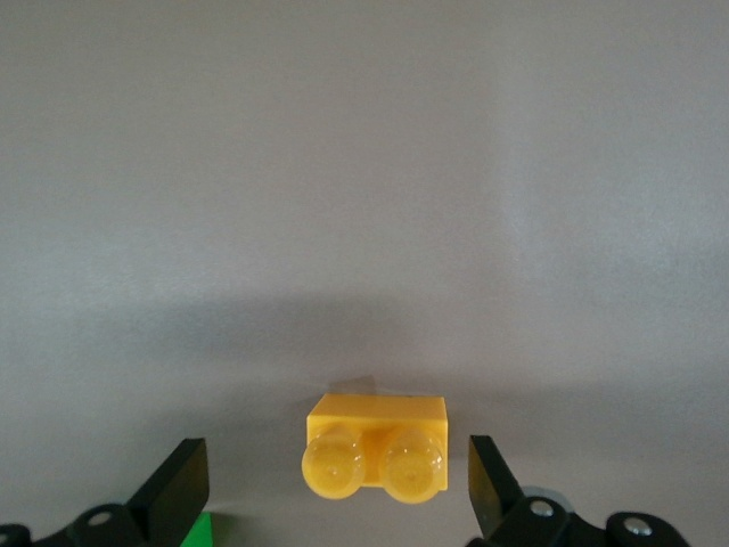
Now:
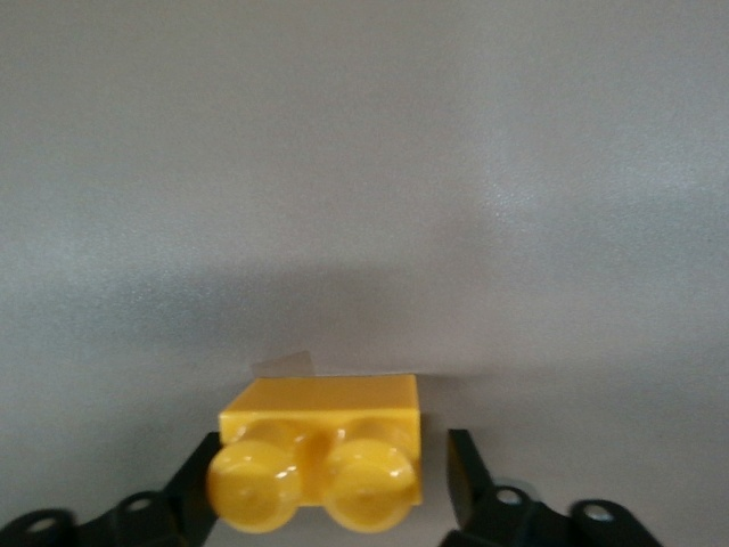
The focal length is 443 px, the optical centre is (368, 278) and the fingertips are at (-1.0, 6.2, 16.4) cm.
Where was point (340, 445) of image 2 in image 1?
[392, 442]
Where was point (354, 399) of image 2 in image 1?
[402, 411]
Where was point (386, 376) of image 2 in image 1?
[424, 396]
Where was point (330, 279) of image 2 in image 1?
[381, 311]
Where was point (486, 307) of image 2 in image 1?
[503, 339]
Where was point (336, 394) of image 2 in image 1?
[387, 408]
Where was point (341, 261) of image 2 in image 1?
[390, 301]
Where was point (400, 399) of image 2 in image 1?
[434, 413]
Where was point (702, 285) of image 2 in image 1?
[687, 319]
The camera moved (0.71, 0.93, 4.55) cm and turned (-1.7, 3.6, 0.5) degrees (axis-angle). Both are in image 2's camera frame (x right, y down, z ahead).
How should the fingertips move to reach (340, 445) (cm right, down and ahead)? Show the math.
In image 1: (392, 442)
Lens distortion: small
With the camera's turn undone = (392, 442) rotated by (1.7, -3.6, -0.5) degrees = (365, 427)
Shift in x = 365 - 340 = 25 px
Pixels from centre = 365 - 368 = -3 px
Depth = (focal length * move right - pixels from centre * move ahead) / shift = (443 * 0.71 - (-3) * 4.55) / 25 = (314.53 - (-13.65)) / 25 = 328.18 / 25 = 13.1 cm
Right of the camera = (x - centre x) * depth / focal length = (340 - 368) * 13.1 / 443 = -0.8 cm
Down from the camera = (y - centre y) * depth / focal length = (445 - 278) * 13.1 / 443 = 4.9 cm
From the fingertips = (right, down, depth) - fingertips = (-0.8, 4.9, 13.1) - (-1.0, 6.2, 16.4) = (0.2, -1.3, -3.3) cm
Between the fingers? maybe
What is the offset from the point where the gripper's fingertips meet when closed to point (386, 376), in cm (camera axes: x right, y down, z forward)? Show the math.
In image 1: (424, 396)
Lens distortion: small
With the camera's turn undone = (424, 396) rotated by (1.7, -3.6, -0.5) degrees = (397, 381)
Shift in x = 397 - 386 = 11 px
Pixels from centre = 397 - 368 = 29 px
Depth = (focal length * move right - pixels from centre * move ahead) / shift = (443 * 0.71 - 29 * 4.55) / 11 = (314.53 - 131.95) / 11 = 182.58 / 11 = 16.6 cm
Right of the camera = (x - centre x) * depth / focal length = (386 - 368) * 16.6 / 443 = 0.7 cm
Down from the camera = (y - centre y) * depth / focal length = (376 - 278) * 16.6 / 443 = 3.7 cm
From the fingertips = (right, down, depth) - fingertips = (0.7, 3.7, 16.6) - (-1.0, 6.2, 16.4) = (1.7, -2.5, 0.2) cm
Between the fingers? no
